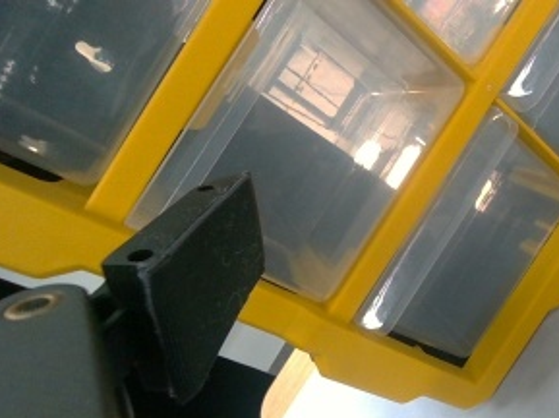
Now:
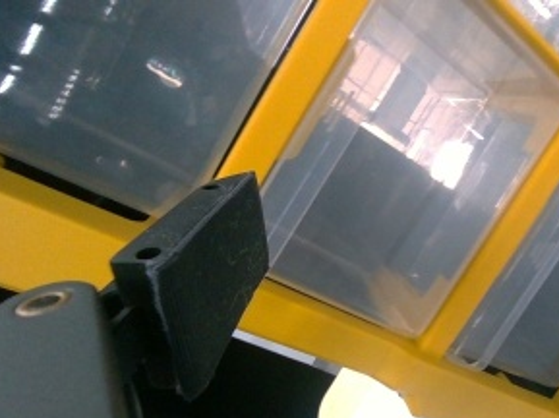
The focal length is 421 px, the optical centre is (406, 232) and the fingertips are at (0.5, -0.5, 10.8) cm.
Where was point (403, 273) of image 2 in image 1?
[311, 241]
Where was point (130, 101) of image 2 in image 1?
[47, 75]
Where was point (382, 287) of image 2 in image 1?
[291, 252]
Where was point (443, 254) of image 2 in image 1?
[348, 224]
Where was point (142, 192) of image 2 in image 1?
[55, 158]
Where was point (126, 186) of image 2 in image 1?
[40, 152]
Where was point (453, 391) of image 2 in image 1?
[360, 353]
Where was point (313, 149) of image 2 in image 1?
[217, 119]
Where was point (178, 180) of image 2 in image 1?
[90, 148]
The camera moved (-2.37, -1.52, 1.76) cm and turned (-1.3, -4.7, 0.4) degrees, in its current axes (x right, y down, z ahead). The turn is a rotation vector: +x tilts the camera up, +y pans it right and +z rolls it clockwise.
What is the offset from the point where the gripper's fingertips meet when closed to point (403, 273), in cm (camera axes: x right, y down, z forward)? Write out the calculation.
Same point in image 1: (311, 241)
Lens distortion: small
Corrected for the turn = (311, 241) rotated by (1.3, 4.7, -0.4) degrees = (347, 232)
Parallax in x = 347 - 403 = -56 px
Pixels from centre = 347 - 406 = -59 px
Depth = (focal length * move right - pixels from centre * move ahead) / parallax = (421 * (-2.37) - (-59) * 1.76) / (-56) = (-997.77 - (-103.84)) / (-56) = -893.93 / (-56) = 16.0 cm
Right of the camera = (x - centre x) * depth / focal length = (403 - 406) * 16.0 / 421 = -0.1 cm
Down from the camera = (y - centre y) * depth / focal length = (273 - 232) * 16.0 / 421 = 1.6 cm
Offset = (right, down, depth) - fingertips = (-0.1, 1.6, 16.0) - (0.5, -0.5, 10.8) = (-0.6, 2.1, 5.2) cm
Is that point where the fingertips would close? no
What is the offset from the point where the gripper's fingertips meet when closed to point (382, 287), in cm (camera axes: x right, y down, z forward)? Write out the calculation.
Same point in image 1: (291, 252)
Lens distortion: small
Corrected for the turn = (291, 252) rotated by (1.3, 4.7, -0.4) degrees = (328, 243)
Parallax in x = 328 - 382 = -54 px
Pixels from centre = 328 - 406 = -78 px
Depth = (focal length * move right - pixels from centre * move ahead) / parallax = (421 * (-2.37) - (-78) * 1.76) / (-54) = (-997.77 - (-137.28)) / (-54) = -860.49 / (-54) = 15.9 cm
Right of the camera = (x - centre x) * depth / focal length = (382 - 406) * 15.9 / 421 = -0.9 cm
Down from the camera = (y - centre y) * depth / focal length = (287 - 232) * 15.9 / 421 = 2.1 cm
Offset = (right, down, depth) - fingertips = (-0.9, 2.1, 15.9) - (0.5, -0.5, 10.8) = (-1.4, 2.6, 5.1) cm
Is that point where the fingertips would close? no
